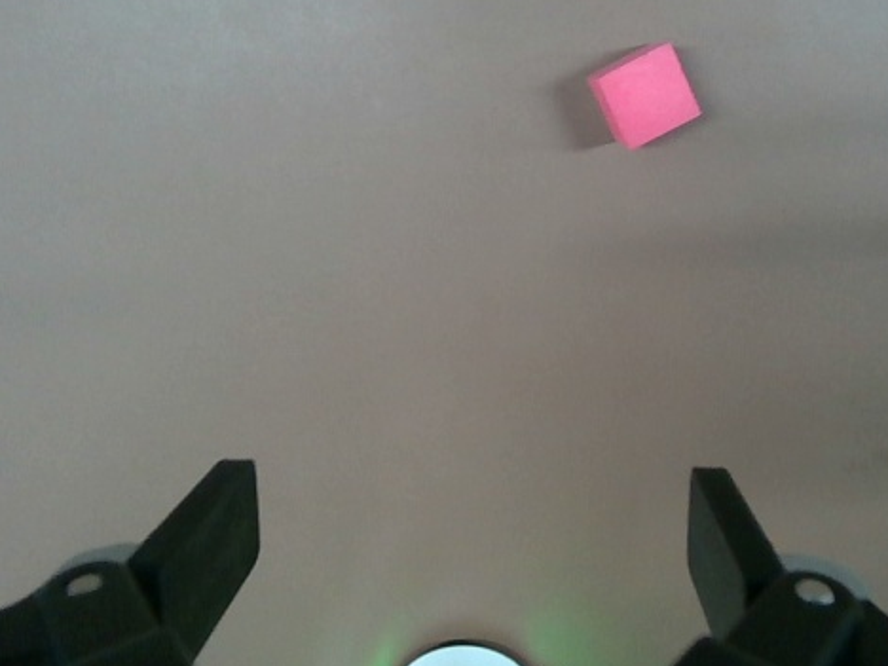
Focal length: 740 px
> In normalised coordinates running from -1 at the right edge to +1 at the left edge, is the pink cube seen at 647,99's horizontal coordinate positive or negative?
Negative
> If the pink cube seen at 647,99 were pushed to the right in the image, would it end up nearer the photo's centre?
No
